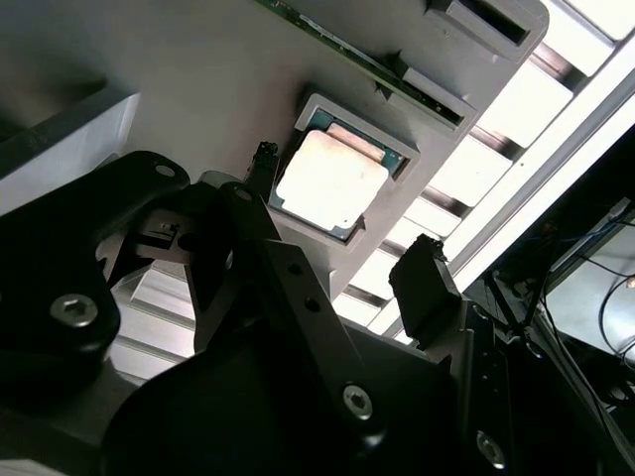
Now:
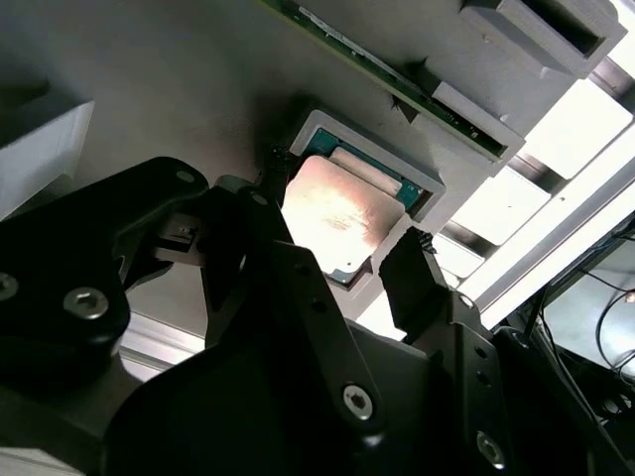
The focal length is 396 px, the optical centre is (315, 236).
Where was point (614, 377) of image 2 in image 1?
[620, 363]
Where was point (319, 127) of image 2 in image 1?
[318, 107]
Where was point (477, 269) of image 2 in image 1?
[456, 228]
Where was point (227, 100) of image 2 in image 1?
[245, 89]
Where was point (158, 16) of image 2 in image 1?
[191, 24]
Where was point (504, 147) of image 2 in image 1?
[461, 117]
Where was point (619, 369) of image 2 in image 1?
[623, 354]
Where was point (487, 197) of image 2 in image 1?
[459, 165]
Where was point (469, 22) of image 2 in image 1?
[432, 21]
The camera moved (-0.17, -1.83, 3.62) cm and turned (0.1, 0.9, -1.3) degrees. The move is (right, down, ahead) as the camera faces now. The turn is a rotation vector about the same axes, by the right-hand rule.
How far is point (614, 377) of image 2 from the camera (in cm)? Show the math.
Match in image 1: (620, 363)
Lens distortion: small
With the camera's turn undone = (620, 363) rotated by (-0.1, -0.9, 1.3) degrees = (607, 369)
Disparity in y = 369 - 377 = -8 px, too small to triangulate
Depth ≈ 146.0 cm
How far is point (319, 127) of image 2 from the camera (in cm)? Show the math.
Match in image 1: (318, 107)
Lens distortion: small
With the camera's turn undone = (318, 107) rotated by (-0.1, -0.9, 1.3) degrees = (315, 108)
Disparity in y = 108 - 127 = -19 px
Pixels from centre = 108 - 236 = -128 px
Depth = (focal length · move down - pixels from centre · move ahead) / disparity = (396 · (-1.83) - (-128) · 3.62) / (-19) = (-724.68 - (-463.36)) / (-19) = -261.32 / (-19) = 13.8 cm
